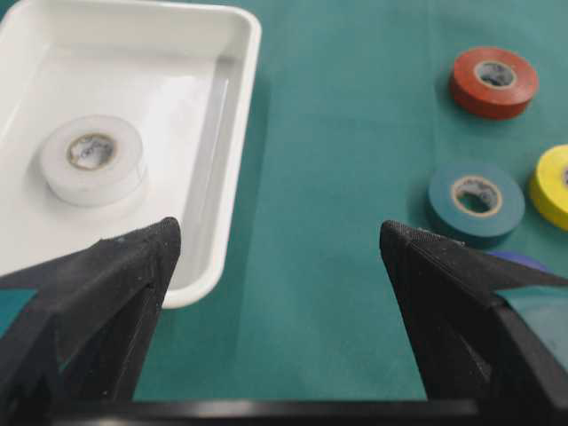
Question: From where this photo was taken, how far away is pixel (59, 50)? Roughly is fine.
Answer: 532 mm

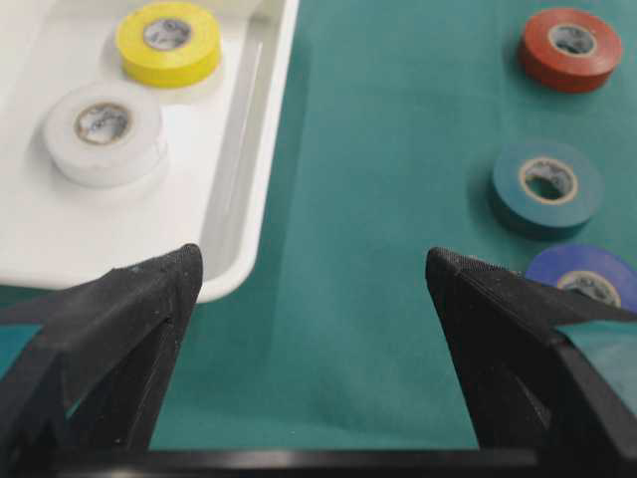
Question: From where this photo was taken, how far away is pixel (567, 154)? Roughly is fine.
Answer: 419 mm

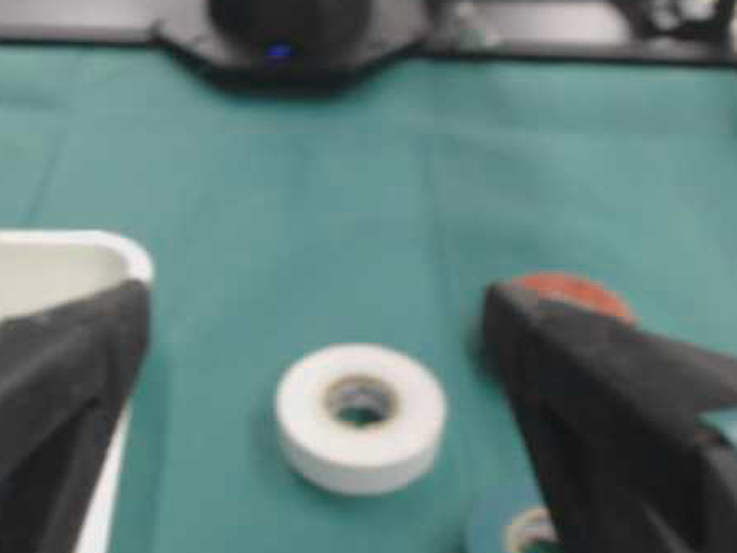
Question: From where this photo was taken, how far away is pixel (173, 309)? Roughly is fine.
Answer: 552 mm

